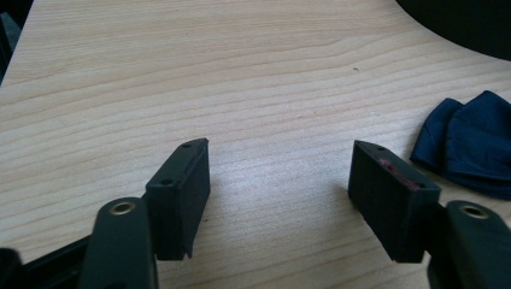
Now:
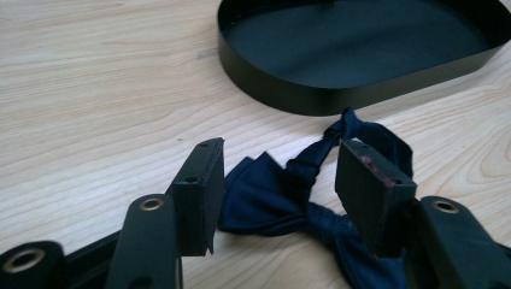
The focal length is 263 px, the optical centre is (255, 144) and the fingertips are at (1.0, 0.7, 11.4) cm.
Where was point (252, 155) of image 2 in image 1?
[456, 98]
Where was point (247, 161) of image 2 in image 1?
[454, 104]
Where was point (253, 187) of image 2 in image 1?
[482, 130]
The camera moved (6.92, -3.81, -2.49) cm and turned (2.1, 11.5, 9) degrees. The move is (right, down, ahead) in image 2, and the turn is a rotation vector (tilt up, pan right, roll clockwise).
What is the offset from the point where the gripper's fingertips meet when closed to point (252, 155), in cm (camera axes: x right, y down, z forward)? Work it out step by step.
In image 1: (456, 98)
Lens distortion: small
With the camera's turn undone = (456, 98) rotated by (-2.1, -11.5, -9) degrees = (374, 89)
Shift in x = 374 - 252 = 122 px
Pixels from centre = 374 - 255 = 119 px
Depth = (focal length · move right - pixels from centre · move ahead) / shift = (263 · 6.92 - 119 · (-2.49)) / 122 = (1819.96 - (-296.31)) / 122 = 2116.27 / 122 = 17.3 cm
Right of the camera = (x - centre x) · depth / focal length = (252 - 255) · 17.3 / 263 = -0.2 cm
Down from the camera = (y - centre y) · depth / focal length = (155 - 144) · 17.3 / 263 = 0.7 cm
From the fingertips = (right, down, depth) - fingertips = (-0.2, 0.7, 17.3) - (1.0, 0.7, 11.4) = (-1.2, 0.0, 5.9) cm
Is that point where the fingertips would close? no
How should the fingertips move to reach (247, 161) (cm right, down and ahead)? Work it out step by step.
In image 1: (454, 104)
Lens distortion: small
With the camera's turn undone = (454, 104) rotated by (-2.1, -11.5, -9) degrees = (374, 95)
Shift in x = 374 - 247 = 127 px
Pixels from centre = 374 - 255 = 119 px
Depth = (focal length · move right - pixels from centre · move ahead) / shift = (263 · 6.92 - 119 · (-2.49)) / 127 = (1819.96 - (-296.31)) / 127 = 2116.27 / 127 = 16.7 cm
Right of the camera = (x - centre x) · depth / focal length = (247 - 255) · 16.7 / 263 = -0.5 cm
Down from the camera = (y - centre y) · depth / focal length = (161 - 144) · 16.7 / 263 = 1.1 cm
From the fingertips = (right, down, depth) - fingertips = (-0.5, 1.1, 16.7) - (1.0, 0.7, 11.4) = (-1.5, 0.4, 5.3) cm
Is that point where the fingertips would close? no
